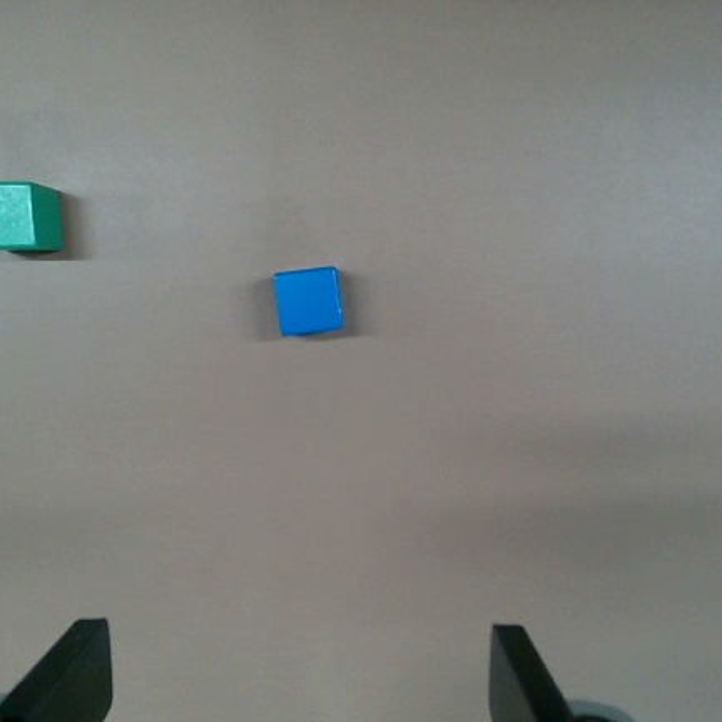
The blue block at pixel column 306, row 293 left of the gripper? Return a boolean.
true
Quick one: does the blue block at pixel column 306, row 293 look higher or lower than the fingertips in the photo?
higher
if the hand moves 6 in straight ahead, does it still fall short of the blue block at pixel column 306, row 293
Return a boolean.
true
